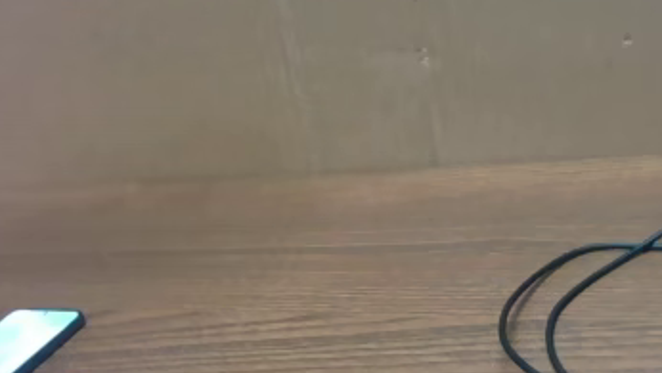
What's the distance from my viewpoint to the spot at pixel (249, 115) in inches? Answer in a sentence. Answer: The spot at pixel (249, 115) sits 27.6 inches from the camera.
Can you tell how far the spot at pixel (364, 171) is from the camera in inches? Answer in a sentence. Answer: The spot at pixel (364, 171) appears at a camera distance of 26.7 inches.
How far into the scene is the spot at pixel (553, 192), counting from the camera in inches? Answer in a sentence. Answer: The distance from the camera to the spot at pixel (553, 192) is 21.2 inches.
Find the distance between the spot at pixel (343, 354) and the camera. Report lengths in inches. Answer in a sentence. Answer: Along the camera's viewing axis, the spot at pixel (343, 354) is 16.0 inches out.
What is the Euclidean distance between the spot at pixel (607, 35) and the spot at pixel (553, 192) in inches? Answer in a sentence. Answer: From the spot at pixel (607, 35) to the spot at pixel (553, 192) it is 5.8 inches.
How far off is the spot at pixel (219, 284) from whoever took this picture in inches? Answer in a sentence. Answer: The camera's distance to the spot at pixel (219, 284) comes out to 20.9 inches.
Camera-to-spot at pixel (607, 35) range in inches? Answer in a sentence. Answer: The spot at pixel (607, 35) sits 20.6 inches from the camera.
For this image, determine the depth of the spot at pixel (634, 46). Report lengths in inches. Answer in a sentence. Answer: The camera's distance to the spot at pixel (634, 46) comes out to 20.4 inches.
